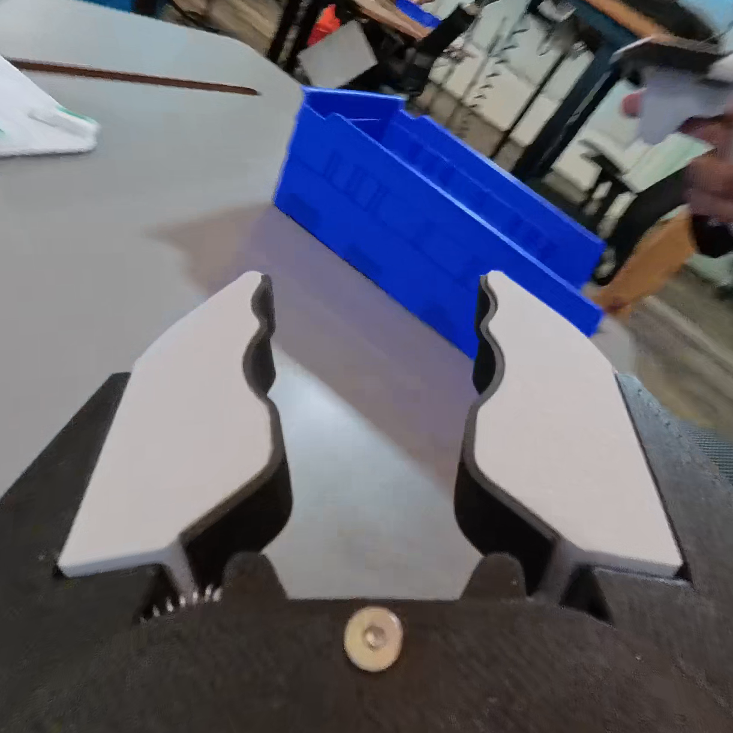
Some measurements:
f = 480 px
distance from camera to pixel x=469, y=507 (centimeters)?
7.7
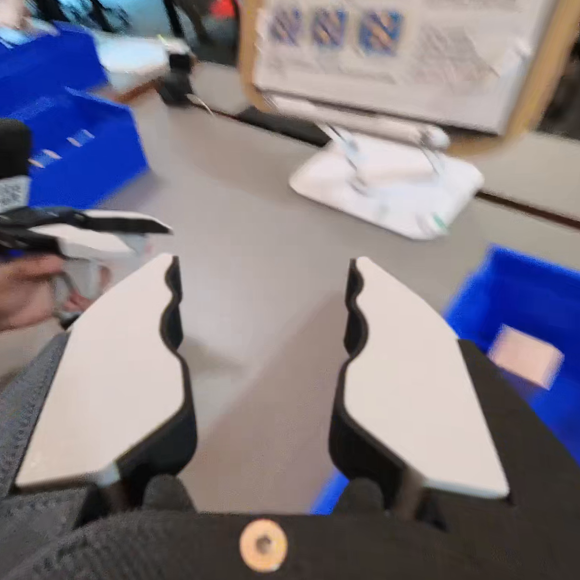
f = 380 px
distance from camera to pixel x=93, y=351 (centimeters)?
8.4
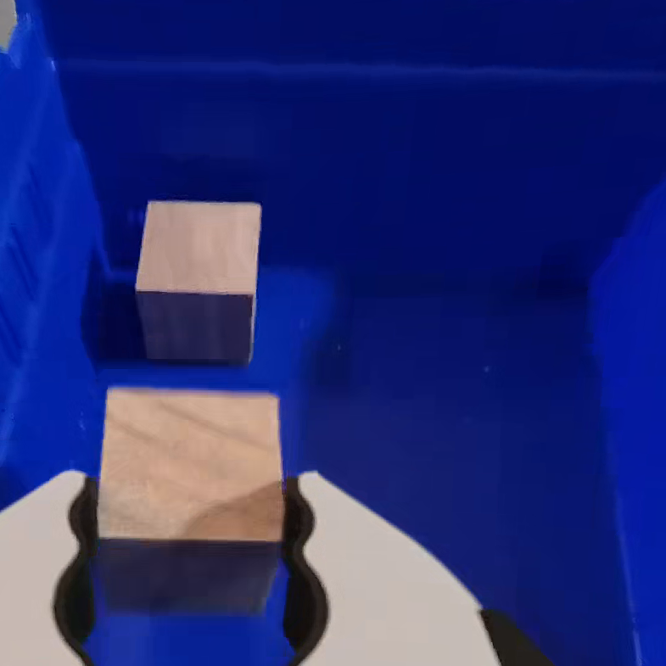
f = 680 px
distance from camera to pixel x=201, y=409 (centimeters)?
13.9
